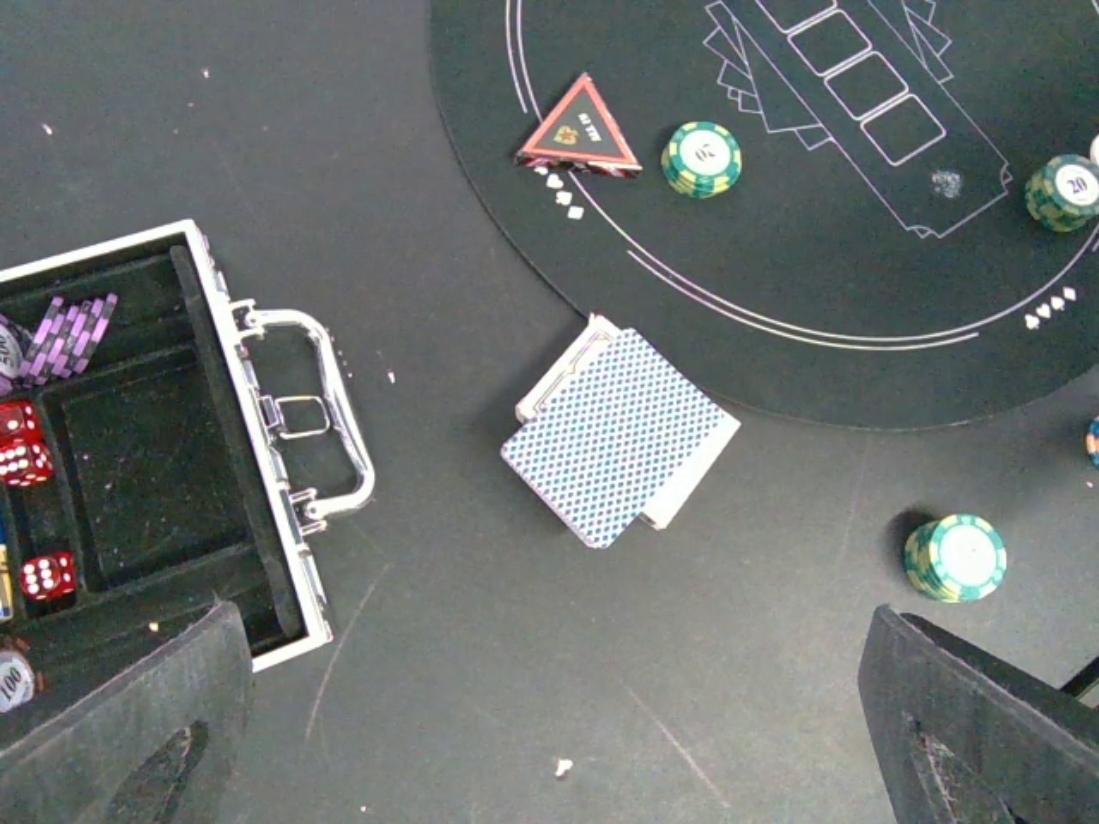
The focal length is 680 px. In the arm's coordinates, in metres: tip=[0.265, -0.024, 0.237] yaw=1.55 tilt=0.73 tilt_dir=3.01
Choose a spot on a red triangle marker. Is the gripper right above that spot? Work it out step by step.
Red triangle marker: pixel (577, 136)
Spot straight below the gripper: (512, 620)
Error right in the image ~ 0.029 m
Error up in the image ~ 0.255 m
Image right, in the arm's axes = (cos(yaw), sin(yaw)) = (cos(1.55), sin(1.55)) = (0.021, 1.000)
Image up, in the arm's axes = (-sin(yaw), cos(yaw)) = (-1.000, 0.021)
Move = error right * image right + error up * image up = 0.029 * (0.021, 1.000) + 0.255 * (-1.000, 0.021) = (-0.254, 0.034) m
New position = tip + move = (0.265, -0.024) + (-0.254, 0.034) = (0.011, 0.010) m
Length of the move = sqrt((-0.254)**2 + 0.034**2) = 0.256 m
Lined up (within 0.02 m)? 0.256 >= 0.02, so no
